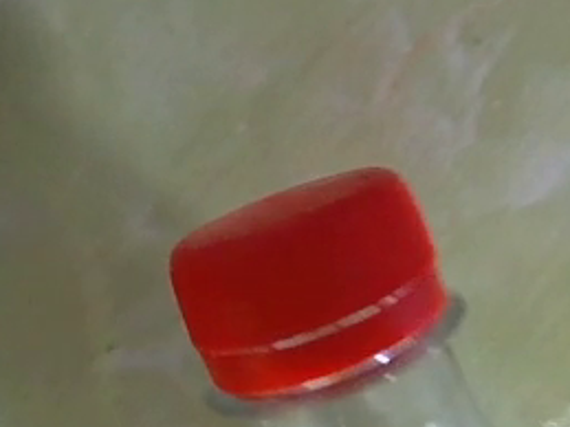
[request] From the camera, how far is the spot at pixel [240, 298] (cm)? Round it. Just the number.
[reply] 10
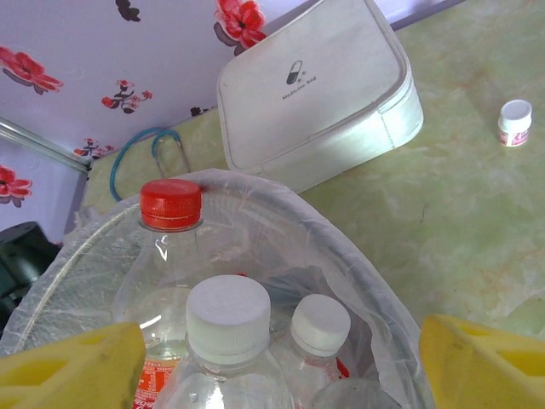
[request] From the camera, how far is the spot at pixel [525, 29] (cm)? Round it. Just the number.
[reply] 41
